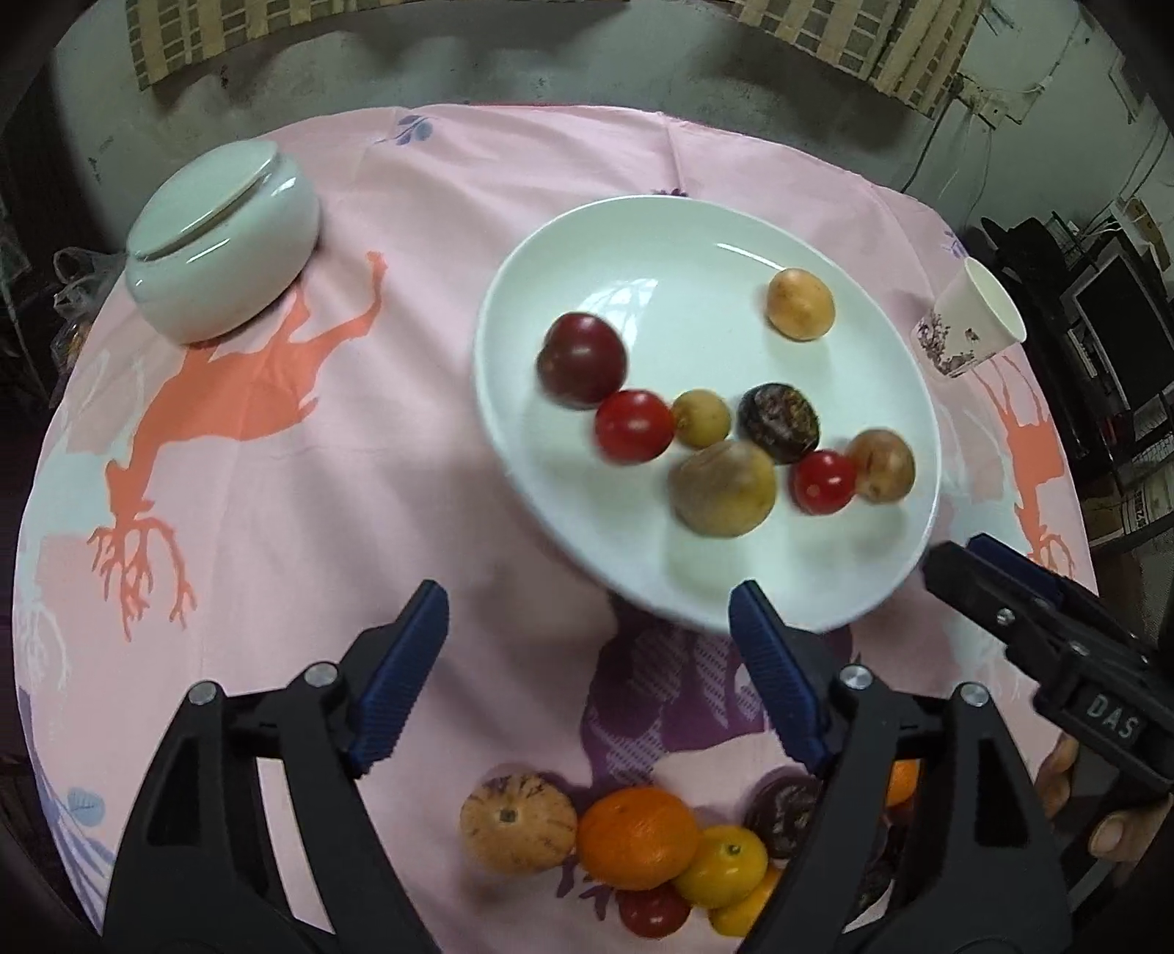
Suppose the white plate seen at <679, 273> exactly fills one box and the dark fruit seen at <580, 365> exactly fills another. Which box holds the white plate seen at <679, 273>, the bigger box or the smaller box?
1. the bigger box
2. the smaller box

1

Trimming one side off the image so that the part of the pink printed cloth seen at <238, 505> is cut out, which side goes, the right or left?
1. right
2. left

2

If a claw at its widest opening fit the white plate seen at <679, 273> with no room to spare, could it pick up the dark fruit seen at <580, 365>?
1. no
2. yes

2

